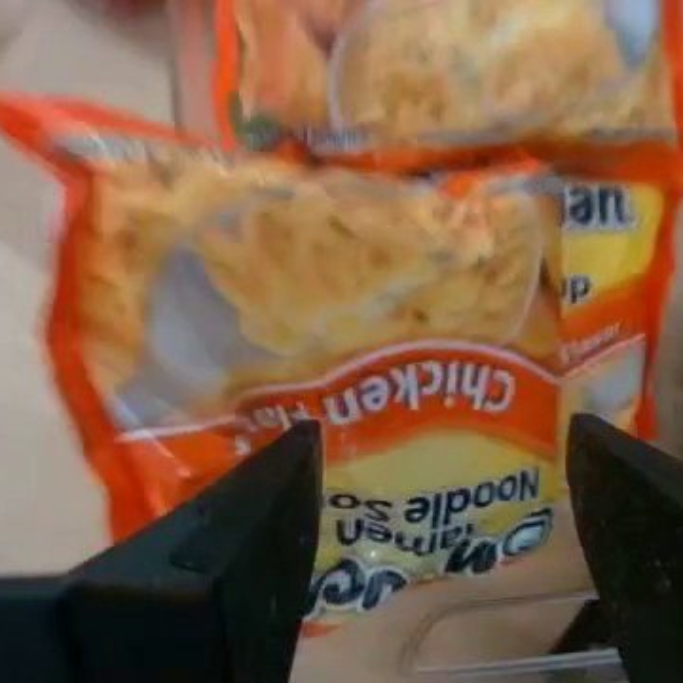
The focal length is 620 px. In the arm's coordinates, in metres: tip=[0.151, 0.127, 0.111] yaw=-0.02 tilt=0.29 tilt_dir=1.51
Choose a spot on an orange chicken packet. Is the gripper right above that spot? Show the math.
Orange chicken packet: pixel (348, 342)
Spot straight below the gripper: (429, 411)
Error right in the picture ≈ -0.018 m
Error up in the picture ≈ 0.017 m
Picture right, in the arm's axes = (cos(yaw), sin(yaw)) = (cos(-0.02), sin(-0.02)) = (1.000, -0.020)
Picture up, in the arm's axes = (-sin(yaw), cos(yaw)) = (0.020, 1.000)
Move = error right * picture right + error up * picture up = -0.018 * (1.000, -0.020) + 0.017 * (0.020, 1.000) = (-0.018, 0.017) m
Target = tip + move = (0.151, 0.127) + (-0.018, 0.017) = (0.133, 0.144) m
Length of the move = sqrt((-0.018)^2 + 0.017^2) = 0.025 m
Lined up (within 0.02 m)? 0.025 >= 0.02, so no
